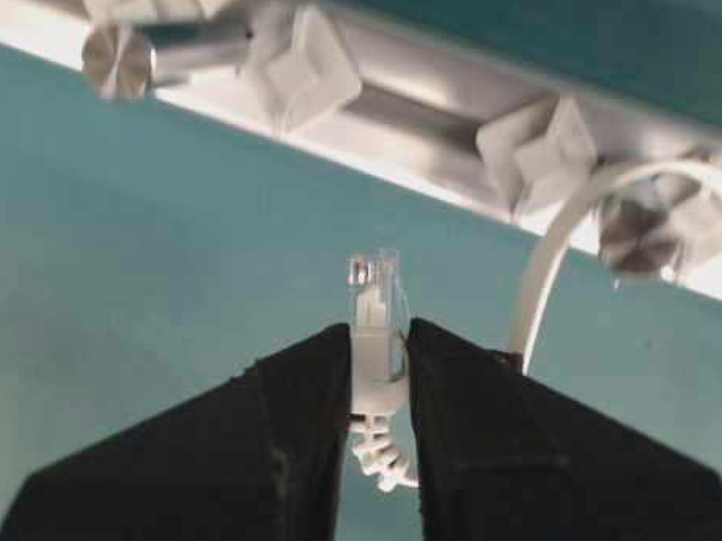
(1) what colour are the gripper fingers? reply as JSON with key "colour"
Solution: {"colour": "black"}
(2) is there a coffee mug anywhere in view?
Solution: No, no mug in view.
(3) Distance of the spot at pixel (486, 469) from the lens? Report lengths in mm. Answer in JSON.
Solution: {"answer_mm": 87}
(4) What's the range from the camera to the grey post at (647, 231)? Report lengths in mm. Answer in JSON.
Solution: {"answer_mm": 150}
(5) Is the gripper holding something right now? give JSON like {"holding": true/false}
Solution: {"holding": true}
